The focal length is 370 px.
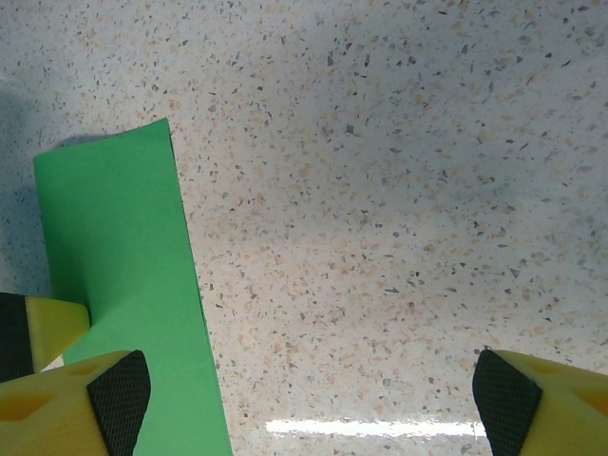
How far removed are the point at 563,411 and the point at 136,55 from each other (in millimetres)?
231

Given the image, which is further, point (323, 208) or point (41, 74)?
point (41, 74)

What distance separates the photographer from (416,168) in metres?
0.145

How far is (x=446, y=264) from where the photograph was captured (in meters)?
0.142

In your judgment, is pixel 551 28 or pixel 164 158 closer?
pixel 551 28

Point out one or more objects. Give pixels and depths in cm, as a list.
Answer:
- paper (124, 286): 21.0 cm

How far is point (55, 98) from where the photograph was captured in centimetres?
22.8

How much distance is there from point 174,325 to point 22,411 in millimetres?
126

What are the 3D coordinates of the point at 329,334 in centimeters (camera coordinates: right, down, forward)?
(1.0, 4.5, 16.2)

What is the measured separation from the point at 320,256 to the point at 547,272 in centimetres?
8.5

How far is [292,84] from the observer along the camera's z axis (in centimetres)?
16.5

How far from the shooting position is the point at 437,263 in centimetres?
14.3

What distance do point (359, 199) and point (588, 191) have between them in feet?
0.259

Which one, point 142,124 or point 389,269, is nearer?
point 389,269

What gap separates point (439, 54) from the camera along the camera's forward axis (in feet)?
0.460

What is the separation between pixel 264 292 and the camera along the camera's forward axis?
174 millimetres

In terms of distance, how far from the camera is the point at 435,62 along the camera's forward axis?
14.1cm

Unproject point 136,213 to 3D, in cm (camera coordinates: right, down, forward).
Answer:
(-9.3, -1.0, 20.4)
